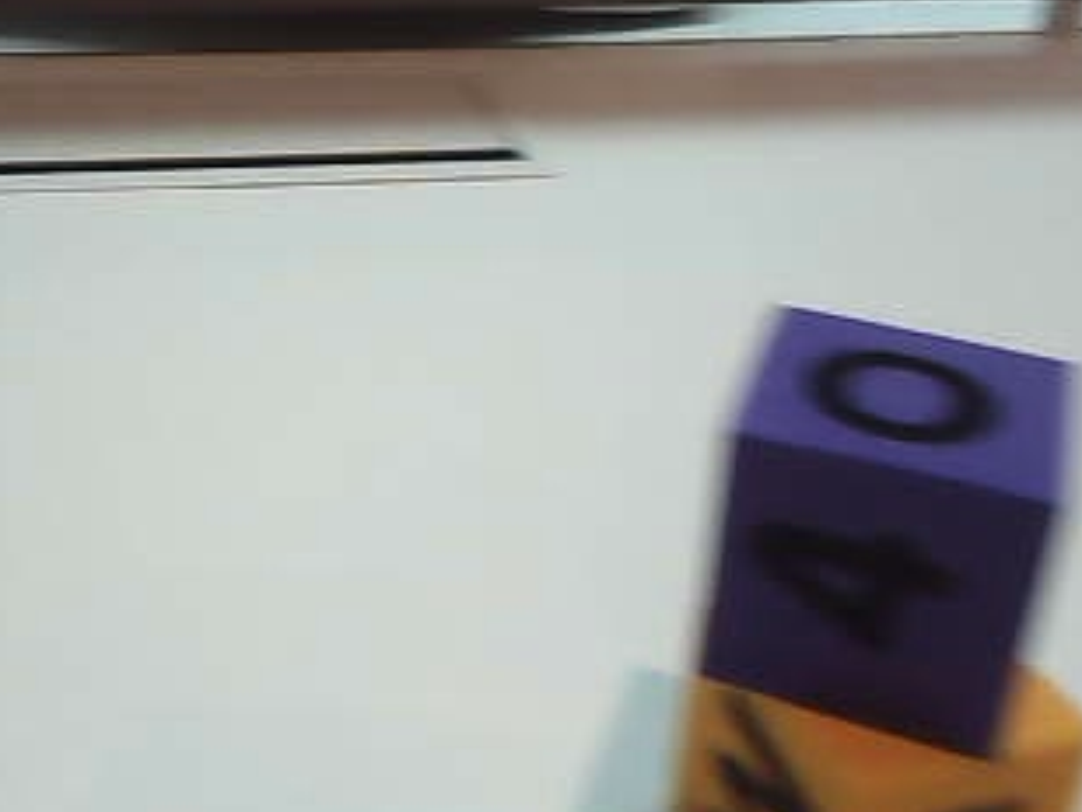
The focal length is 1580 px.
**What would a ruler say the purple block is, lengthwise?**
approx. 6.8cm

